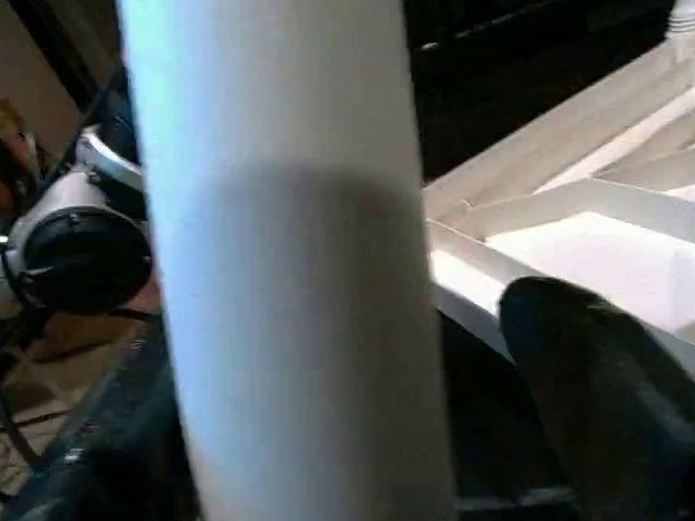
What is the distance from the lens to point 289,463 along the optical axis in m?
0.06

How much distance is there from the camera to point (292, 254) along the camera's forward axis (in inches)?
2.42

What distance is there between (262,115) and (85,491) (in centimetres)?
5.0

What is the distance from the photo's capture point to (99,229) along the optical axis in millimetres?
225

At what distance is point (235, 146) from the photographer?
6.1cm

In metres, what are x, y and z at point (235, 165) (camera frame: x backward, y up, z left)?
(-0.061, 0.012, 0.014)

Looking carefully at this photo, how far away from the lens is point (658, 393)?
6.1 cm

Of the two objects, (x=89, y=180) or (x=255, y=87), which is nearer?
(x=255, y=87)

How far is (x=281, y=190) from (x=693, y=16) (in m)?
0.59

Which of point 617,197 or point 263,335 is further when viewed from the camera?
point 617,197

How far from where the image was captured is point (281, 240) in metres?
0.06

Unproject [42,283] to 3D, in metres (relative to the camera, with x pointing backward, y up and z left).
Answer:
(-0.228, -0.011, 0.149)

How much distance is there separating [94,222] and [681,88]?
57.2 cm

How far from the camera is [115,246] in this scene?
0.23 meters

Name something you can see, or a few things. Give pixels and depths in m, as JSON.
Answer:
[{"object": "leg", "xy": [294, 267], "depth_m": 0.061}]

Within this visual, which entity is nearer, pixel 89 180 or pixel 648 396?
pixel 648 396

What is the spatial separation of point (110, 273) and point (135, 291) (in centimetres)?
1.7

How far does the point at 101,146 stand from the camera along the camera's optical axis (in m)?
0.23
